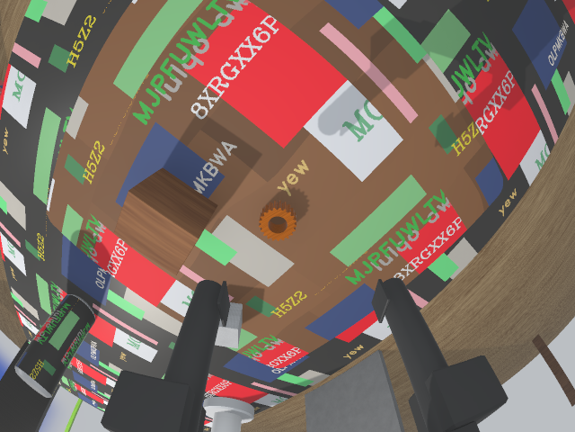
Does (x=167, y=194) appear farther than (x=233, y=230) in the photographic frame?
No

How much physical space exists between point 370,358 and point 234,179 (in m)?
1.57

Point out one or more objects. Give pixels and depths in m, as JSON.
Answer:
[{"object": "can", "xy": [56, 345], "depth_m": 0.166}, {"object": "gear", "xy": [275, 228], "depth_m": 0.182}, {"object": "block", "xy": [163, 219], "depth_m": 0.132}]

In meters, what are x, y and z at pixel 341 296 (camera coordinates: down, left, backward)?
(0.074, -0.050, -0.221)

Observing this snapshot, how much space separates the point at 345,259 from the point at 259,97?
0.14 meters

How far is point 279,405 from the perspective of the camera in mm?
1700

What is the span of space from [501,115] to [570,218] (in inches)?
77.45

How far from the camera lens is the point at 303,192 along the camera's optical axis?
0.18m

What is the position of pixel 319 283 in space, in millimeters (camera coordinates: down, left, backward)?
(58, -28, -213)

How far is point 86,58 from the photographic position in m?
0.12

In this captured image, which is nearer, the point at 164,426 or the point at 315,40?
the point at 164,426

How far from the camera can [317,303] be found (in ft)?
0.74

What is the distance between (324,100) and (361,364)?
64.58 inches

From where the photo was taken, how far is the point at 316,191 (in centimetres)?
17.6

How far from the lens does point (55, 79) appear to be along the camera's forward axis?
12.6 cm

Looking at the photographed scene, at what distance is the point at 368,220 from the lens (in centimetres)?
18.7

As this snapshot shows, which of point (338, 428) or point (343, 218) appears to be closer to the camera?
point (343, 218)

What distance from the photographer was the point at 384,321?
0.790ft
